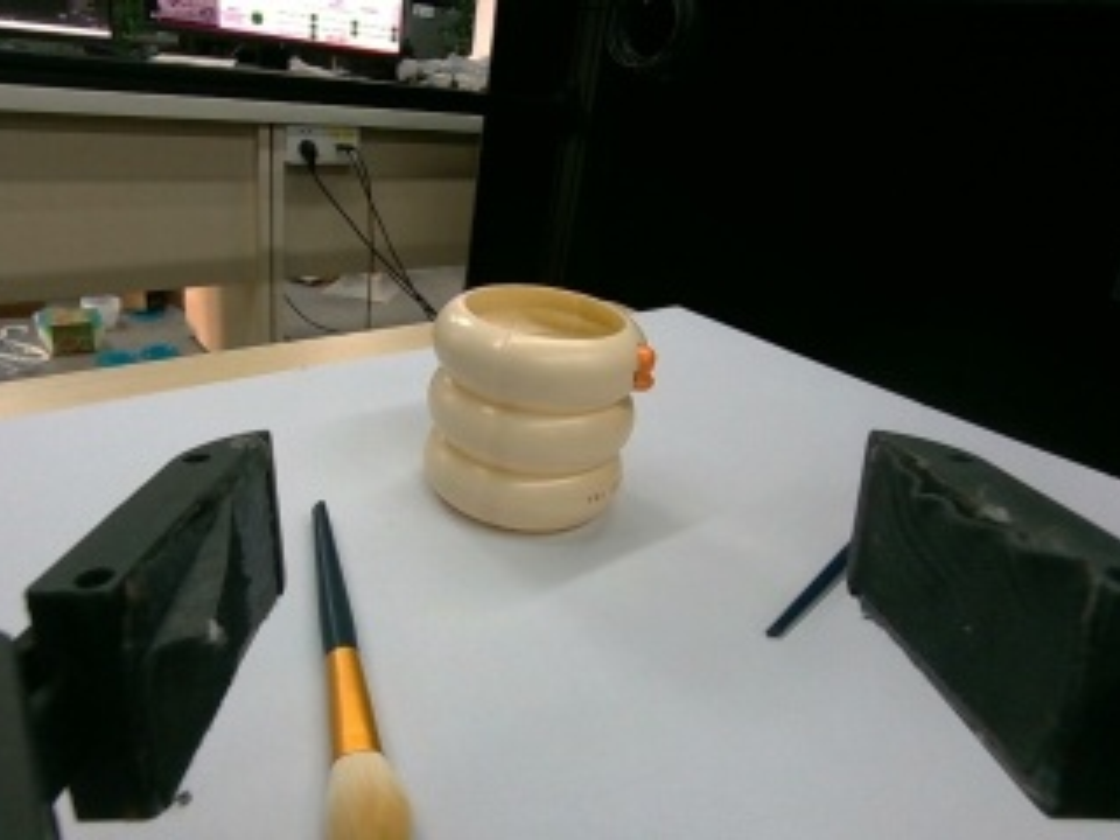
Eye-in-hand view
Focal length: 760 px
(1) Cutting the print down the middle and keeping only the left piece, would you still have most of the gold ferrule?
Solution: yes
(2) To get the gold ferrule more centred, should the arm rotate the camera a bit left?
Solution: yes
